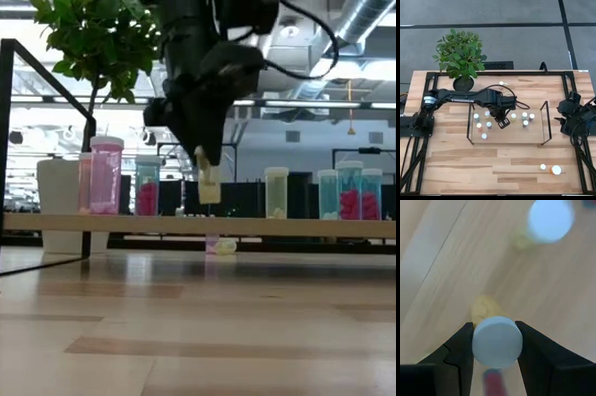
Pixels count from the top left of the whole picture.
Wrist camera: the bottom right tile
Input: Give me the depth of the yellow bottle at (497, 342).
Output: 8.8 cm
